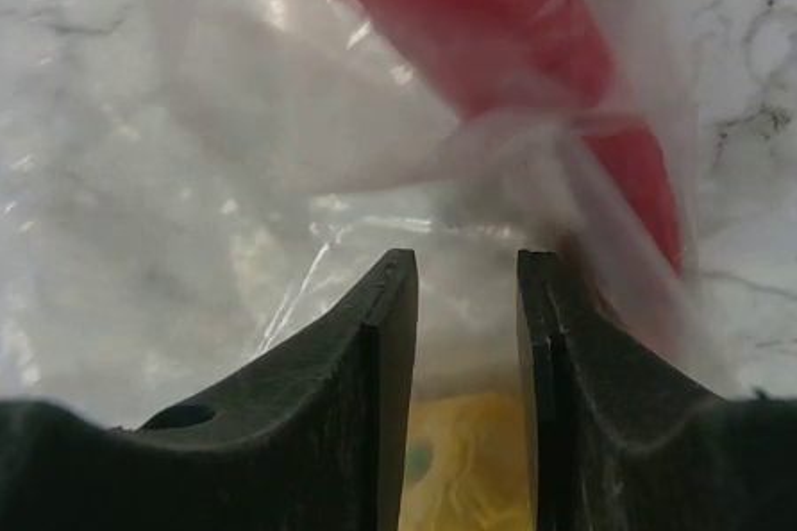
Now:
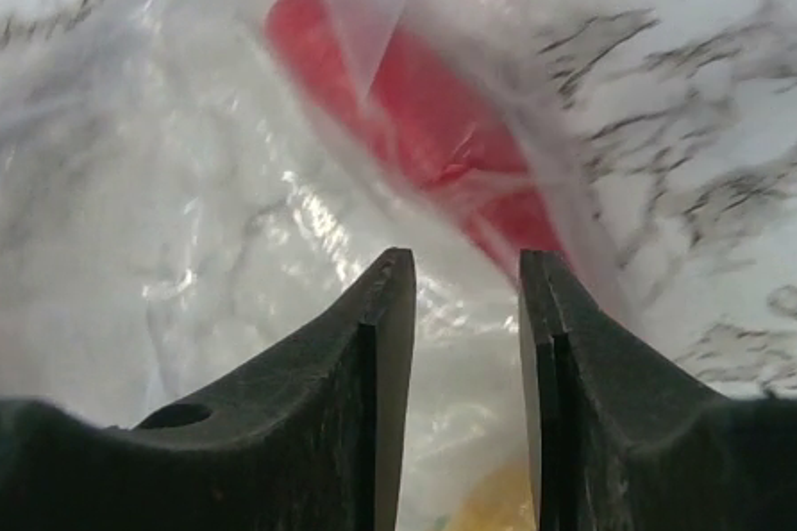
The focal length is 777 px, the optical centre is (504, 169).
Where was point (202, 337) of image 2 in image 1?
[118, 126]
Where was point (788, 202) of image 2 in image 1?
out of view
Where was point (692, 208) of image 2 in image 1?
out of view
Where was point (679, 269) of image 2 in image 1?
out of view
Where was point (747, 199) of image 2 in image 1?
out of view
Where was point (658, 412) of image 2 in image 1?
on the gripper
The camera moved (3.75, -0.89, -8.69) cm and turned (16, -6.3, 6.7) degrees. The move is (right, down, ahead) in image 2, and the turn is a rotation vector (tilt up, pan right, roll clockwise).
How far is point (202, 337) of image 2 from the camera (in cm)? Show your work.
Match in image 1: (118, 126)
Lens distortion: small
With the camera's turn undone = (118, 126) rotated by (-16, 6.3, -6.7) degrees = (220, 383)
Parallax in y = 383 - 337 = 46 px
Pixels from centre = 383 - 169 = 214 px
Depth = (focal length * move down - pixels from centre * move ahead) / parallax = (777 * (-0.89) - 214 * (-8.69)) / 46 = (-691.53 - (-1859.66)) / 46 = 1168.13 / 46 = 25.4 cm
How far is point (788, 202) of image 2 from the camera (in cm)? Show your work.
Match in image 1: out of view, so can't triangulate
Depth: about 19.1 cm
